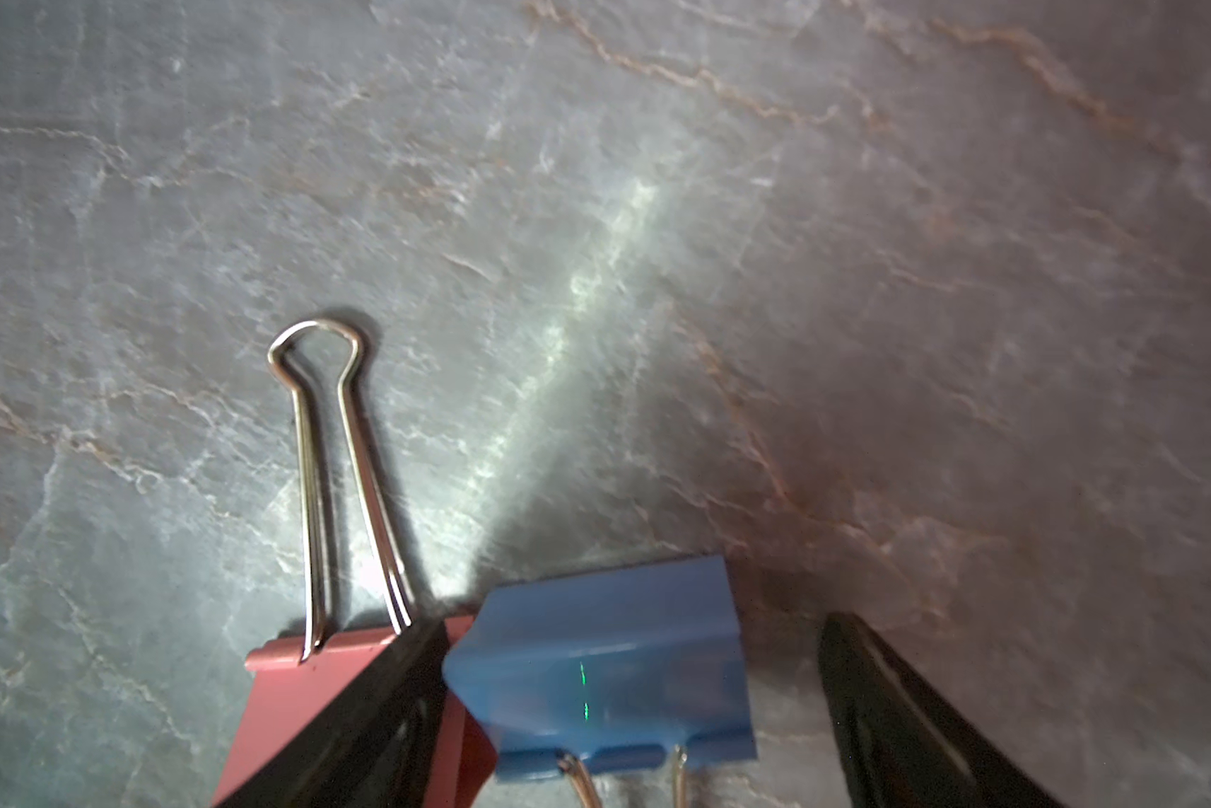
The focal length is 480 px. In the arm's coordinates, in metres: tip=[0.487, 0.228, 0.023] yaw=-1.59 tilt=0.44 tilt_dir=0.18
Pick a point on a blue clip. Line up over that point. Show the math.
Blue clip: at (605, 663)
Going straight down, the gripper lands at: (630, 649)
Offset right in the image ≈ -0.003 m
Offset up in the image ≈ 0.006 m (as if seen from straight overhead; perspective puts the point's pixel below the landing spot)
Image right, in the arm's axes = (cos(yaw), sin(yaw)) = (cos(-1.59), sin(-1.59)) = (-0.019, -1.000)
Image up, in the arm's axes = (-sin(yaw), cos(yaw)) = (1.000, -0.019)
Move = offset right × image right + offset up × image up = -0.003 × (-0.019, -1.000) + 0.006 × (1.000, -0.019) = (0.006, 0.003) m
New position = tip + move = (0.487, 0.228) + (0.006, 0.003) = (0.493, 0.231) m
Length of the move = √(0.006² + 0.003²) = 0.007 m
Lined up to begin with (within 0.02 m)? 0.007 < 0.02, so yes
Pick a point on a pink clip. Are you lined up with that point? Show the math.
Pink clip: at (302, 695)
Going straight down, the gripper lands at: (630, 649)
Offset right in the image ≈ -0.070 m
Offset up in the image ≈ -0.014 m
Image right, in the arm's axes = (cos(yaw), sin(yaw)) = (cos(-1.59), sin(-1.59)) = (-0.019, -1.000)
Image up, in the arm's axes = (-sin(yaw), cos(yaw)) = (1.000, -0.019)
Move = offset right × image right + offset up × image up = -0.070 × (-0.019, -1.000) + (-0.014) × (1.000, -0.019) = (-0.013, 0.070) m
New position = tip + move = (0.487, 0.228) + (-0.013, 0.070) = (0.474, 0.298) m
Length of the move = √((-0.013)² + 0.070²) = 0.071 m
Lined up (within 0.02 m)? 0.071 ≥ 0.02, so no
